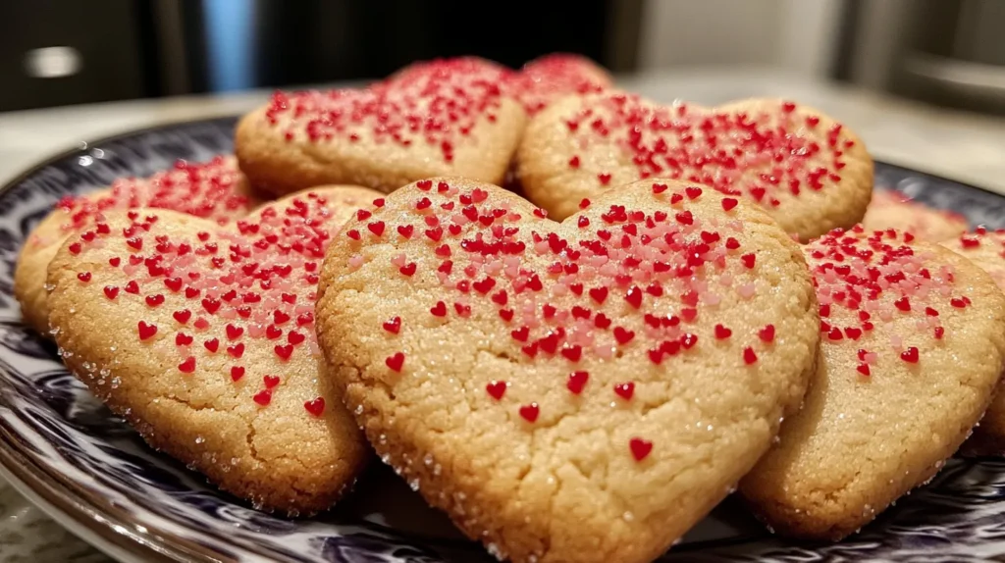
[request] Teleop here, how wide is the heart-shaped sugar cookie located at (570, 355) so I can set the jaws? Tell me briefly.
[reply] Looks like 0.070 m.
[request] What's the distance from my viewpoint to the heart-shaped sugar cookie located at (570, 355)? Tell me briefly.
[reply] Looks like 0.181 m.
